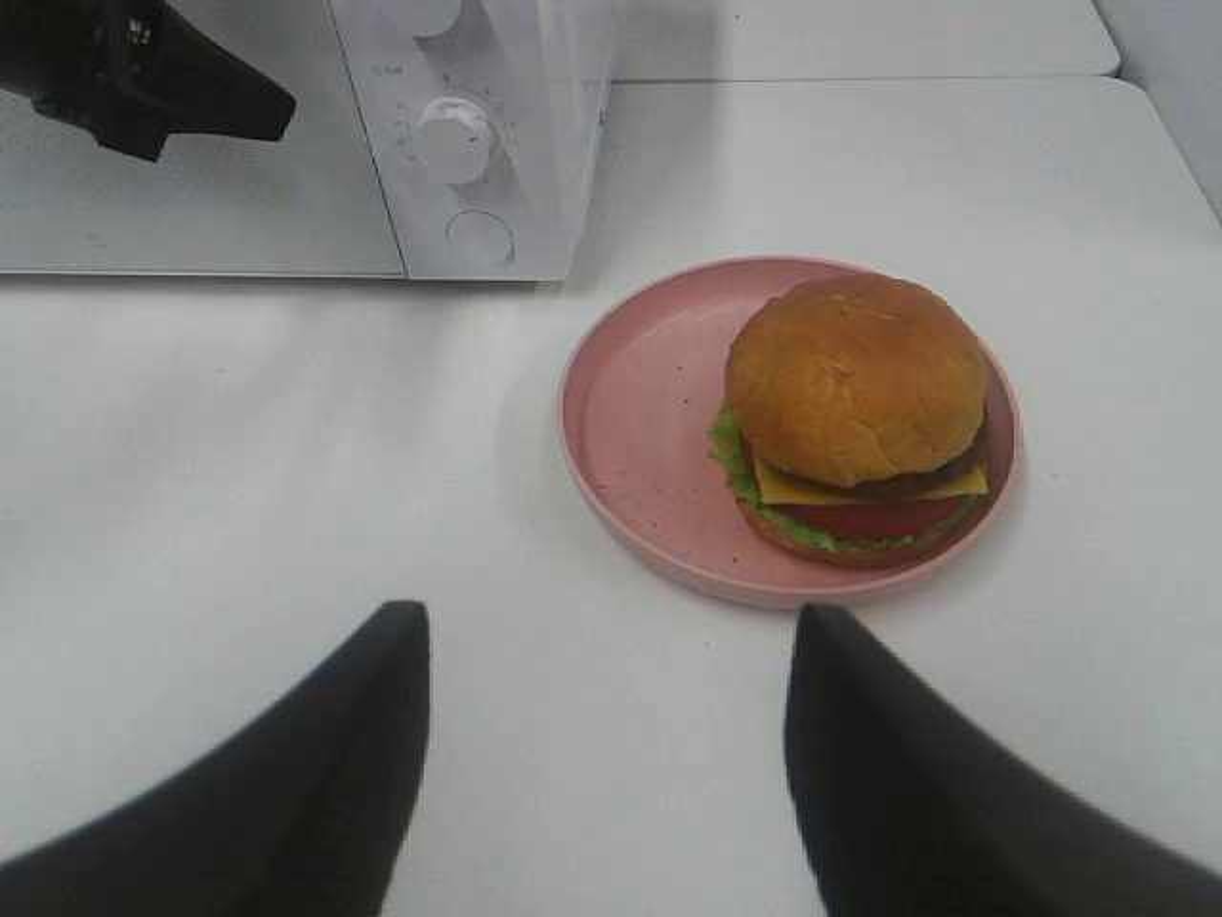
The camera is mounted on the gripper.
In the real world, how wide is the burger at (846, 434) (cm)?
11.1 centimetres
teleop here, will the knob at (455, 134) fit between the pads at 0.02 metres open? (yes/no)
No
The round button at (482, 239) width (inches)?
1.3 inches
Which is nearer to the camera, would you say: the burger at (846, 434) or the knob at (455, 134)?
The burger
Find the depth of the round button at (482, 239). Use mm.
497 millimetres
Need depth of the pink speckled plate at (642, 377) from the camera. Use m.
0.475 metres
